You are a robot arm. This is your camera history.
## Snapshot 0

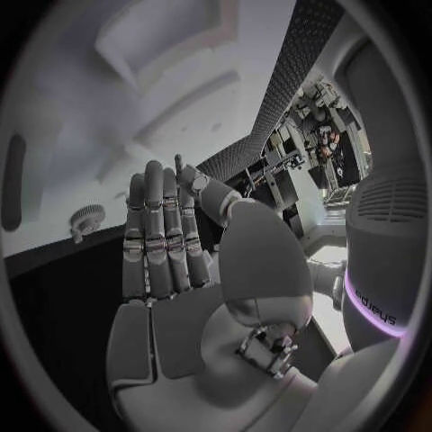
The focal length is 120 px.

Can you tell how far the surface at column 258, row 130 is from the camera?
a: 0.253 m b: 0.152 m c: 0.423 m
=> a
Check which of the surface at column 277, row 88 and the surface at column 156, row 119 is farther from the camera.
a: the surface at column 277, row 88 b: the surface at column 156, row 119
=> a
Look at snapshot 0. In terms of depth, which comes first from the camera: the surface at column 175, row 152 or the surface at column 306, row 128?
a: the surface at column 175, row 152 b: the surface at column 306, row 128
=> a
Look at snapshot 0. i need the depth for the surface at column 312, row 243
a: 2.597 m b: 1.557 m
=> a
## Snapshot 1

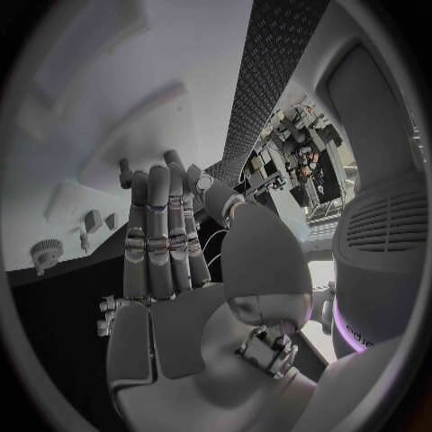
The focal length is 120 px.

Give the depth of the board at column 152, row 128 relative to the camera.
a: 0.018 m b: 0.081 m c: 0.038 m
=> b
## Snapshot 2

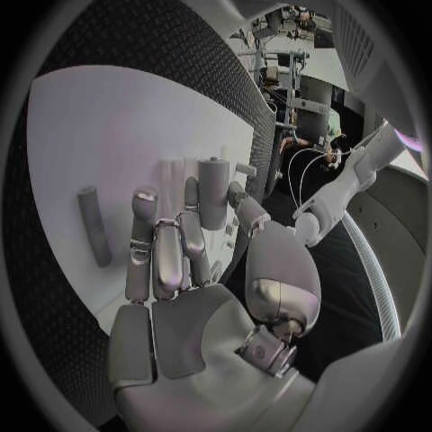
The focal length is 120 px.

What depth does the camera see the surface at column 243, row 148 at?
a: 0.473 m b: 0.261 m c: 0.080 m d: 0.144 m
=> b
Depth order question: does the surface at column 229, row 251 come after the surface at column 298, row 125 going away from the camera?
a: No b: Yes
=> a
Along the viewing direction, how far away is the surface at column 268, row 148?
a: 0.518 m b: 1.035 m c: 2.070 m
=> a
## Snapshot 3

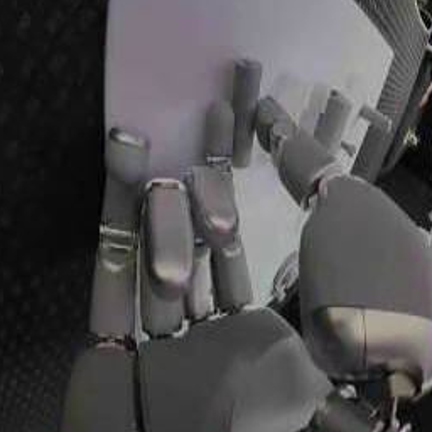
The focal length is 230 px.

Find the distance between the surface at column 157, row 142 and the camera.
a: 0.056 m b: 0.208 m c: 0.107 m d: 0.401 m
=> c
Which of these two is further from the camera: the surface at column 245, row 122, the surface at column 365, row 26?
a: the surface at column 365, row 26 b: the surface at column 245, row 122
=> a
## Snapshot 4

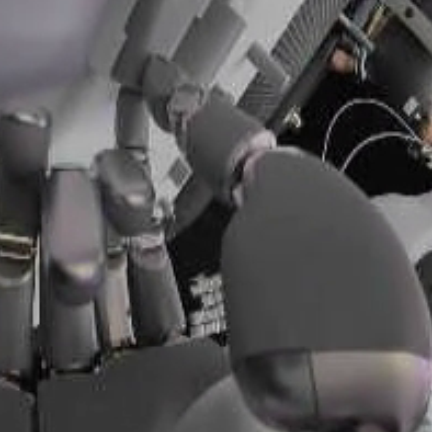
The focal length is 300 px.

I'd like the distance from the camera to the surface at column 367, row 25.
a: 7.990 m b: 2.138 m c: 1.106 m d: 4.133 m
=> c
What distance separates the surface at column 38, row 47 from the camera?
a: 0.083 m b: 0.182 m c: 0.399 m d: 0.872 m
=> a
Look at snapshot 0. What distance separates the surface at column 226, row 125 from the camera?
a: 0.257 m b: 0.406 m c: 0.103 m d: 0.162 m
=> d
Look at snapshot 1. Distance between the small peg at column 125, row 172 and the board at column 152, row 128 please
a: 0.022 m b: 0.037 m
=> b
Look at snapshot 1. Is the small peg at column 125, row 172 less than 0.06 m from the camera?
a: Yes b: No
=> b
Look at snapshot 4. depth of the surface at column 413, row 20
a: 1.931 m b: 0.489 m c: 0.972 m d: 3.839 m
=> c
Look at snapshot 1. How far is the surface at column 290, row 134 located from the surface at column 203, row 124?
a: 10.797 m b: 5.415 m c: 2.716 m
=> c
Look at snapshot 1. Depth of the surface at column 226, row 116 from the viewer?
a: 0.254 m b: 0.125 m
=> b
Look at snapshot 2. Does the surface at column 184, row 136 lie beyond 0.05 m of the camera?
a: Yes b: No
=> a
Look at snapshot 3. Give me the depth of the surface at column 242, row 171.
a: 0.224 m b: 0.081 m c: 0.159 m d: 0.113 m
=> c
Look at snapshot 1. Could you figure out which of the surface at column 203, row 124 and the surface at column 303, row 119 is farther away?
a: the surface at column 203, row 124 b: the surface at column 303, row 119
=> b
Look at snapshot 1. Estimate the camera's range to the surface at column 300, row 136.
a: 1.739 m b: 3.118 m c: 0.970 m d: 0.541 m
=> a
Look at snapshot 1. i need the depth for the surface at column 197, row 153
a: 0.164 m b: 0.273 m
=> a
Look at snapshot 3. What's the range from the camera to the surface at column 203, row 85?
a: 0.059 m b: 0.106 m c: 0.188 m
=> b
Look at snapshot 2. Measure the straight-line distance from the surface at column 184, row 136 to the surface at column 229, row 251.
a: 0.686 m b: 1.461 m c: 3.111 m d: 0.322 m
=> d
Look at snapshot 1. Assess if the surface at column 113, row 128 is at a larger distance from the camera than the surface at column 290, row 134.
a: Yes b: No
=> b
